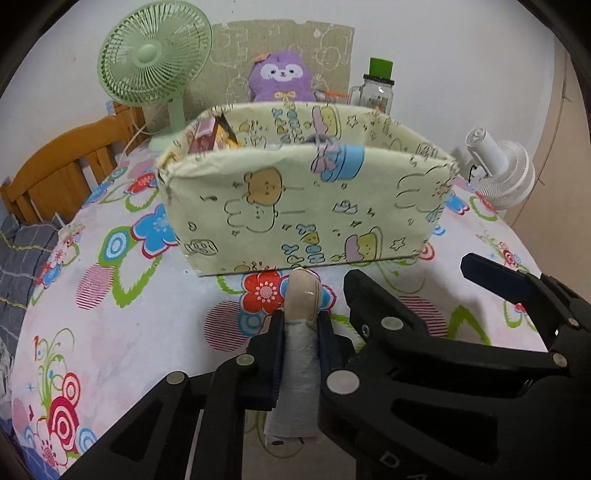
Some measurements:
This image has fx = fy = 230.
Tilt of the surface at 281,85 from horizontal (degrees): 54°
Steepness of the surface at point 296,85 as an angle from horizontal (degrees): 56°
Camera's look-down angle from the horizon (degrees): 45°
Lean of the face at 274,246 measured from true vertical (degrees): 0°
